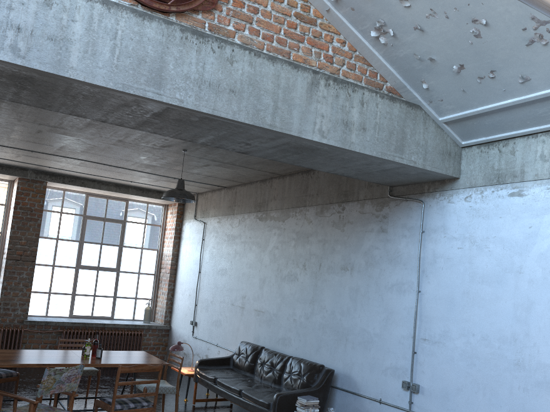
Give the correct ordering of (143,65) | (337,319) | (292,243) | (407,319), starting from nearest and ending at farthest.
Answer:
(143,65) < (407,319) < (337,319) < (292,243)

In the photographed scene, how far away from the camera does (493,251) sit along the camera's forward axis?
559cm

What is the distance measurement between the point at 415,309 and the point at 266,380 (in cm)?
286

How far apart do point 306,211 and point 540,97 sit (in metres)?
4.35

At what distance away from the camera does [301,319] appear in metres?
8.35

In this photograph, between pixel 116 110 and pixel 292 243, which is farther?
pixel 292 243

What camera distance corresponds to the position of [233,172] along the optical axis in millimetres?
9683

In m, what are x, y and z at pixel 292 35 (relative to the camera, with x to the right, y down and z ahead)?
(0.16, -1.59, 5.21)

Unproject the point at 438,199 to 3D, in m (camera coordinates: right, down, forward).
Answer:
(1.89, -0.07, 6.33)

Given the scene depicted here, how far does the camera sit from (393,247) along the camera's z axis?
22.5ft

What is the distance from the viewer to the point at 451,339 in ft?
19.3

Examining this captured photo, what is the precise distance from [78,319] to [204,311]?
10.4 feet

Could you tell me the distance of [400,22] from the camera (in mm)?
5014

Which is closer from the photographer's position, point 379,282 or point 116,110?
point 116,110

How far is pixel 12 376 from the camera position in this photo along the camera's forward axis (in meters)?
7.67

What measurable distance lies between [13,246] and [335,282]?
23.4 ft

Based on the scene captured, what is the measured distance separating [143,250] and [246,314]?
15.2ft

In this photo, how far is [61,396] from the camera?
8.71 m

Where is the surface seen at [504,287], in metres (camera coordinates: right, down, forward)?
(2.27, 0.81, 5.41)

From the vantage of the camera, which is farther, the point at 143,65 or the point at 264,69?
the point at 264,69

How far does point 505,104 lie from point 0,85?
4.41 meters

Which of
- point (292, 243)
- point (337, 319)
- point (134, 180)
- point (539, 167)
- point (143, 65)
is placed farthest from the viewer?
point (134, 180)

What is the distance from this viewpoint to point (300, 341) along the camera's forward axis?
8293mm
